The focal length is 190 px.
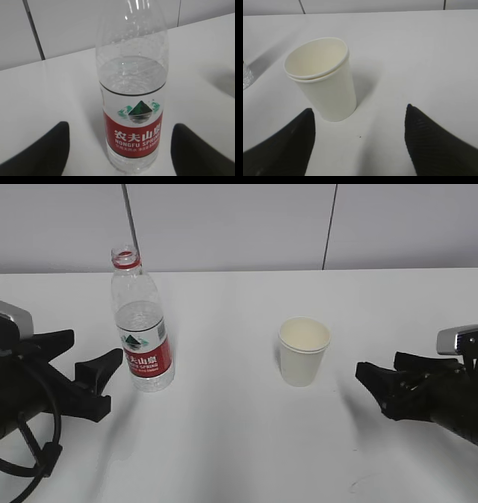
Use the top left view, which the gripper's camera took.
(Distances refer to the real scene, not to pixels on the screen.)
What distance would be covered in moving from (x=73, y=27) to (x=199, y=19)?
0.413 metres

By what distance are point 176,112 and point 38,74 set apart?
0.949 ft

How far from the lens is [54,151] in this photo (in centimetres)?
9.3

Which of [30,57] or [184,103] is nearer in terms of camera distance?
[184,103]

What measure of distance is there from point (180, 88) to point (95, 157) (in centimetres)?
19.2

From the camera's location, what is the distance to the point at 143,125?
6.91 inches

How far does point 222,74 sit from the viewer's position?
0.376 metres

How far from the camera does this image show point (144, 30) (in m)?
0.552

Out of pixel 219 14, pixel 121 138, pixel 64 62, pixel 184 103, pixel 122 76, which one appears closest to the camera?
pixel 122 76

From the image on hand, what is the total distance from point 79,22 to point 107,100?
340mm

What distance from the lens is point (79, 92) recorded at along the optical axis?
0.356m

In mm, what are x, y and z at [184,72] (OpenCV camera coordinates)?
(133, -30, 387)

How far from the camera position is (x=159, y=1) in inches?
20.53

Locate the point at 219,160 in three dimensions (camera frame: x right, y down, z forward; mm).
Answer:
(40, 28, 78)

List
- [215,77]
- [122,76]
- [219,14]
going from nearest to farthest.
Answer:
[122,76], [215,77], [219,14]

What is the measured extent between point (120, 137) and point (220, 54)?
1.180ft

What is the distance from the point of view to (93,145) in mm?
263

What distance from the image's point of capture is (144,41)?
1.688 feet

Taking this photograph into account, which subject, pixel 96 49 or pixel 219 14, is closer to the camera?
pixel 96 49

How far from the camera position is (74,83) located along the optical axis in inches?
14.95

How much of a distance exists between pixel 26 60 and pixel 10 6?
0.122 m

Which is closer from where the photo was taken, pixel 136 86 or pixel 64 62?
pixel 136 86

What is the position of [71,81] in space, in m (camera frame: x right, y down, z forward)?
(-0.091, -0.013, 0.386)
